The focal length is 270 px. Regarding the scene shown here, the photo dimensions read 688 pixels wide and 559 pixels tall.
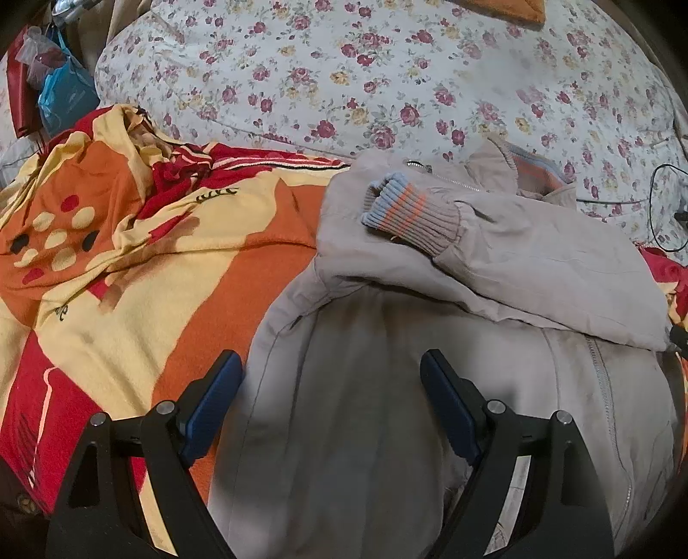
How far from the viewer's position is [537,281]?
4.83 inches

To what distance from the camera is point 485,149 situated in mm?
251

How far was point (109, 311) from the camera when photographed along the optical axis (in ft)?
0.508

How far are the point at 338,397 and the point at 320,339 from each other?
0.108 ft

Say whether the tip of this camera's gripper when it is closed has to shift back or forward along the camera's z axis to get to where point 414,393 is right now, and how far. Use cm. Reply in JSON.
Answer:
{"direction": "back", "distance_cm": 2.6}

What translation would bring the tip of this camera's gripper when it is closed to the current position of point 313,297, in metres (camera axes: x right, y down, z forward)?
(-0.010, -0.027, 0.007)

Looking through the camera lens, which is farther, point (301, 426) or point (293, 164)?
point (293, 164)

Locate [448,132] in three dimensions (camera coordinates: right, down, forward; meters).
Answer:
(0.145, -0.186, 0.270)

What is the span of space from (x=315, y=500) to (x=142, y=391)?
10.9 centimetres

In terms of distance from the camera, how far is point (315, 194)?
0.852 feet

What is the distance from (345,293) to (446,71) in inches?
13.19

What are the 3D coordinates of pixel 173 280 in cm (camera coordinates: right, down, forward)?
(-11.3, -0.1, 16.5)

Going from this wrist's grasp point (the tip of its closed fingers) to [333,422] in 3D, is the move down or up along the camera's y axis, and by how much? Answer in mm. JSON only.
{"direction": "down", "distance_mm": 24}

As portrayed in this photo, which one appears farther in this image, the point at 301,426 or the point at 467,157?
the point at 467,157

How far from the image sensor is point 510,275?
12.6 centimetres

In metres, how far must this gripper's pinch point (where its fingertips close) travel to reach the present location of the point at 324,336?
0.008

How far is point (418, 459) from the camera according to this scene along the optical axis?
86 mm

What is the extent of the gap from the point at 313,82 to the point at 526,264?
32.7 cm

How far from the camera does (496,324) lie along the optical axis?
0.126 m

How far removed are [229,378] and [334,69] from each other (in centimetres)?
36.6

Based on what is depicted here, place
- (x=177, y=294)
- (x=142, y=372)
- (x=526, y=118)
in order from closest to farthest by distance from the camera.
(x=142, y=372) → (x=177, y=294) → (x=526, y=118)

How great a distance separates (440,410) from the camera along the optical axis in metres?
0.086

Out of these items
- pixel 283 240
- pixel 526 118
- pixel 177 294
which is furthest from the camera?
pixel 526 118

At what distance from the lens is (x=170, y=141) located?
0.330m

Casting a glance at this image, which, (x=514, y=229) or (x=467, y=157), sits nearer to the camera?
(x=514, y=229)

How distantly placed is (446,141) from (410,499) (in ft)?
1.144

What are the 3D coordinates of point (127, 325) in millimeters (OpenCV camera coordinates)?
(-133, 29, 133)
